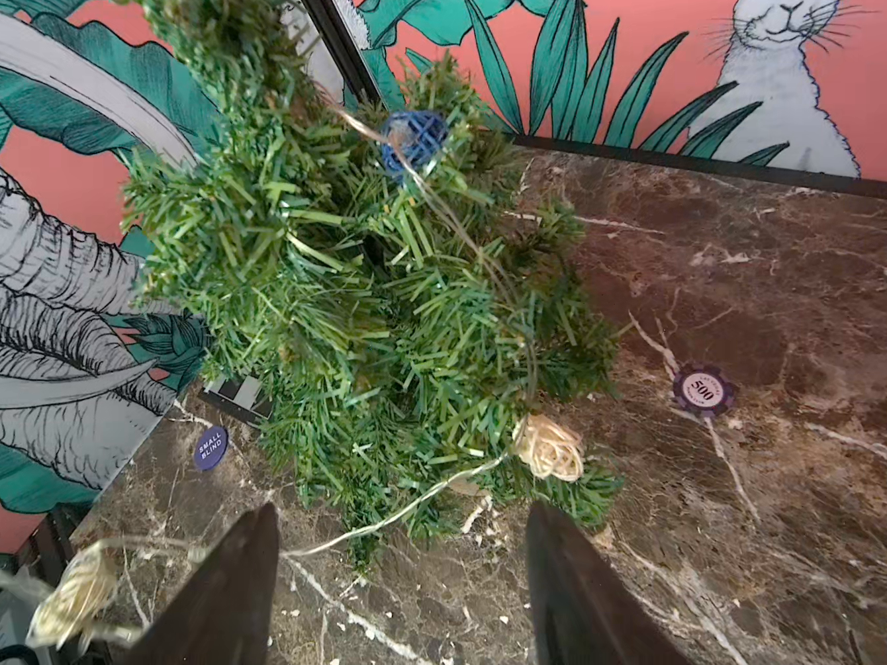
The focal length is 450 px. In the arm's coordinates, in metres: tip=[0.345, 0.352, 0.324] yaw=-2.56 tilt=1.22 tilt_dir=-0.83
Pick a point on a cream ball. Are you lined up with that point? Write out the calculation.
Cream ball: at (547, 445)
Spot straight below the gripper: (572, 647)
Error right in the image ≈ 0.026 m, ignoring height (the point only appears left of the landing spot because of the viewpoint)
Error up in the image ≈ 0.051 m
Image right, in the arm's axes = (cos(yaw), sin(yaw)) = (cos(-2.56), sin(-2.56)) = (-0.836, -0.549)
Image up, in the arm's axes = (-sin(yaw), cos(yaw)) = (0.549, -0.836)
Move = error right × image right + error up × image up = 0.026 × (-0.836, -0.549) + 0.051 × (0.549, -0.836) = (0.006, -0.057) m
Goal = tip + move = (0.345, 0.352) + (0.006, -0.057) = (0.351, 0.295) m
Length of the move = √(0.006² + (-0.057)²) = 0.057 m
Lined up (within 0.02 m)? 0.057 ≥ 0.02, so no
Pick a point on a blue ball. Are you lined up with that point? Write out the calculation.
Blue ball: at (414, 139)
Spot straight below the gripper: (572, 647)
Error right in the image ≈ 0.009 m, ignoring height (the point only appears left of the landing spot because of the viewpoint)
Error up in the image ≈ 0.128 m
Image right, in the arm's axes = (cos(yaw), sin(yaw)) = (cos(-2.56), sin(-2.56)) = (-0.836, -0.549)
Image up, in the arm's axes = (-sin(yaw), cos(yaw)) = (0.549, -0.836)
Move = error right × image right + error up × image up = 0.009 × (-0.836, -0.549) + 0.128 × (0.549, -0.836) = (0.063, -0.112) m
Goal = tip + move = (0.345, 0.352) + (0.063, -0.112) = (0.408, 0.240) m
Length of the move = √(0.063² + (-0.112)²) = 0.129 m
Lined up (within 0.02 m)? 0.129 ≥ 0.02, so no
